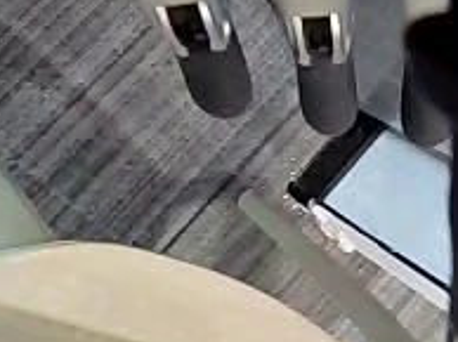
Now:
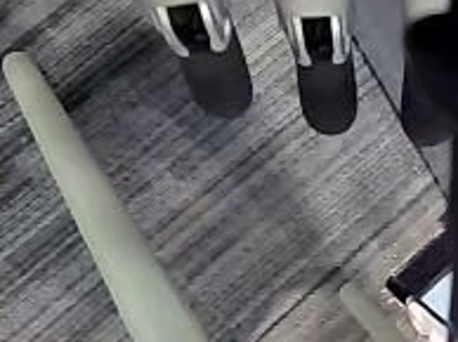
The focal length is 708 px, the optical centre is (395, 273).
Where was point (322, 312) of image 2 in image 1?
[223, 223]
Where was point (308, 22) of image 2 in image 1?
on the gripper
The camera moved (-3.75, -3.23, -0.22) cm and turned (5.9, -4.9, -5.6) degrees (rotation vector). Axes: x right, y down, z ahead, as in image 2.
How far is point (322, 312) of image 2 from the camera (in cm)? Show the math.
In image 1: (223, 223)
Lens distortion: small
Corrected for the turn = (223, 223) rotated by (-5.9, 4.9, 5.6) degrees = (288, 283)
Parallax in x = 288 - 322 = -34 px
Pixels from centre = 288 - 395 = -107 px
Depth = (focal length · move right - pixels from centre · move ahead) / parallax = (708 · (-3.75) - (-107) · (-0.22)) / (-34) = (-2655 - 23.54) / (-34) = -2678.54 / (-34) = 78.8 cm
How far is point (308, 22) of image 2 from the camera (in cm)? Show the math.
In image 1: it moves with the camera, so can't triangulate
Depth ≈ 13.9 cm
